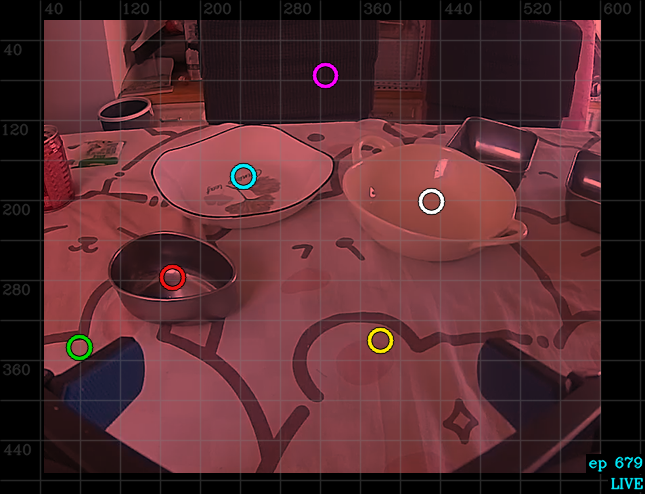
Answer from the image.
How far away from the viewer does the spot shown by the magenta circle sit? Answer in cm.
105 centimetres

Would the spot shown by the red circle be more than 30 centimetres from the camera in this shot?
Yes

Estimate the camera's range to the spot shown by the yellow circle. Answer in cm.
40 centimetres

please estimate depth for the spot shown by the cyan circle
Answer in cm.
59 centimetres

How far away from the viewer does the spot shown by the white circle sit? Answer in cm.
54 centimetres

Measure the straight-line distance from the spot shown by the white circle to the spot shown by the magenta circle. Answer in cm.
61 centimetres

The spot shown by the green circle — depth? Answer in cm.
38 centimetres

